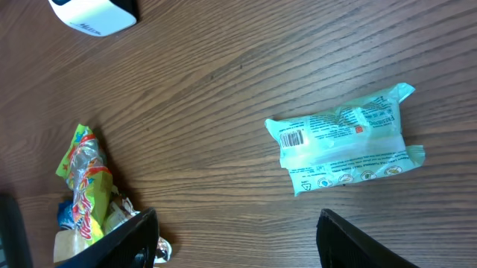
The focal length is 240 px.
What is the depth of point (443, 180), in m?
0.204
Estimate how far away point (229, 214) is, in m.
0.305
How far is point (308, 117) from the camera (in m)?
0.220
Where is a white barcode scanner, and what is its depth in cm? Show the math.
Pixel: (98, 17)
Edges: (59, 18), (136, 18)
Span in pixels = 136 - 59 = 77 px
True span ≈ 9.4 cm
Depth = focal length · true span / span in pixels = 240 · 9.4 / 77 = 29.3 cm
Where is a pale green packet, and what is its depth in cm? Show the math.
Pixel: (343, 148)
Edges: (280, 160), (400, 128)
Span in pixels = √((400 - 280)² + (160 - 128)²) = 124 px
True span ≈ 10.3 cm
Depth = focal length · true span / span in pixels = 240 · 10.3 / 124 = 19.9 cm
